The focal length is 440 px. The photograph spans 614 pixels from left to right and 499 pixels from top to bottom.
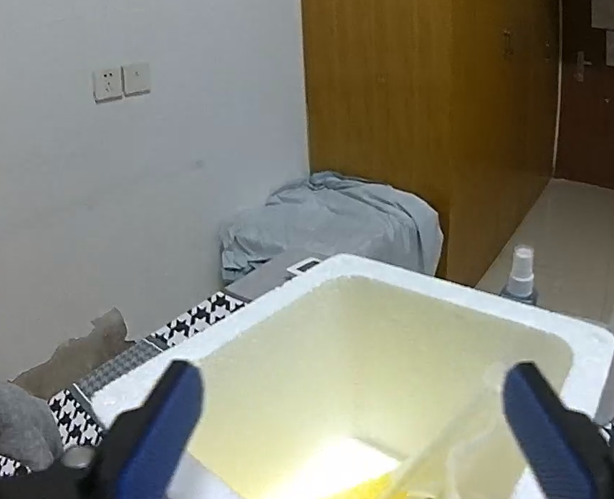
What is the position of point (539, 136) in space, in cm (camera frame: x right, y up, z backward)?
(155.3, 77.0, -258.9)

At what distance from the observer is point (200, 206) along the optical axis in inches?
53.19

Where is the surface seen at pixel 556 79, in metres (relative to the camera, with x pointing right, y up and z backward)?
(1.966, 1.381, -2.914)

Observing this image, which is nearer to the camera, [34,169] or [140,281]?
[34,169]

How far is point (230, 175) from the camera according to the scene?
1.416 meters

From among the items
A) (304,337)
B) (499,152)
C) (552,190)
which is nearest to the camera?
(304,337)

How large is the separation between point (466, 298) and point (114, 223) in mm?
1099

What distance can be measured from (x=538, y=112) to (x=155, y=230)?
7.999 feet

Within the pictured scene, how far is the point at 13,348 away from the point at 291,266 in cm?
85.7

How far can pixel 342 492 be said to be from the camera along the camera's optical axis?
0.845ft

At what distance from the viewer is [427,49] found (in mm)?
1244

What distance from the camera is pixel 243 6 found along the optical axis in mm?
1262

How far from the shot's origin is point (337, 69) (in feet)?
4.853

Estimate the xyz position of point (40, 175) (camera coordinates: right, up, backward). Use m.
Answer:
(-0.659, 0.178, -0.924)

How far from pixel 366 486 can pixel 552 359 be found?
152 mm

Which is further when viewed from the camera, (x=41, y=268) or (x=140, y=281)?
(x=140, y=281)

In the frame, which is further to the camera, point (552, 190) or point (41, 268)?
point (552, 190)

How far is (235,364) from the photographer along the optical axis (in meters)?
0.209

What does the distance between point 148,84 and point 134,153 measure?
19.5 cm

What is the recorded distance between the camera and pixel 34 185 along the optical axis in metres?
0.918

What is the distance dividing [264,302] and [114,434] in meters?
0.155

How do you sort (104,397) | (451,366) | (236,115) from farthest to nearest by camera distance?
(236,115) → (451,366) → (104,397)

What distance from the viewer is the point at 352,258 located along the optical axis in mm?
270
